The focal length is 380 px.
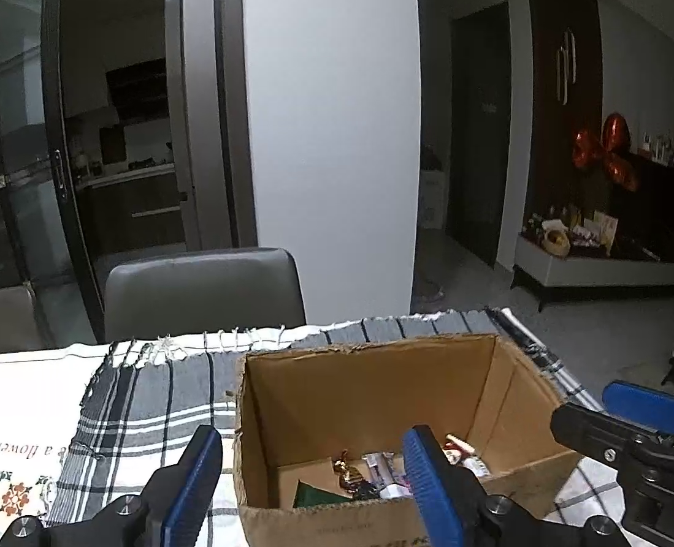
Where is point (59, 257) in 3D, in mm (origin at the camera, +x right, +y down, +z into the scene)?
(-1182, -121, 1310)

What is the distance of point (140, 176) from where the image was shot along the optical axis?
2.864 m

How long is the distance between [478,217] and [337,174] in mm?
2068

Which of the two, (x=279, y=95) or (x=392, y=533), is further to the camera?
(x=279, y=95)

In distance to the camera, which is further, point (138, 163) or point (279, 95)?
point (138, 163)

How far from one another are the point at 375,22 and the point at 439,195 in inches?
98.29

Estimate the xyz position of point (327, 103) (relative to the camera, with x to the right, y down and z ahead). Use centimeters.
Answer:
(-2.5, -58.3, 119.2)

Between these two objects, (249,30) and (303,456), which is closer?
(303,456)

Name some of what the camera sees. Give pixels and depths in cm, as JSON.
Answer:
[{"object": "open cardboard box", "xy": [348, 538], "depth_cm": 18.1}]

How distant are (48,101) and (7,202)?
0.483m

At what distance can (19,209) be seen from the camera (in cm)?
117.8

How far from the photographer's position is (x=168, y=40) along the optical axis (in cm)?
120.3

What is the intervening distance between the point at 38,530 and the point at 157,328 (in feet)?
2.039

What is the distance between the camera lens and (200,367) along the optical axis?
518 mm

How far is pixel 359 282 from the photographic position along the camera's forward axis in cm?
148.0

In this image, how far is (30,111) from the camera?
40.85 inches

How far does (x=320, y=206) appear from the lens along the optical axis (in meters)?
1.335

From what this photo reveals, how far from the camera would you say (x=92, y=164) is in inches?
121.51
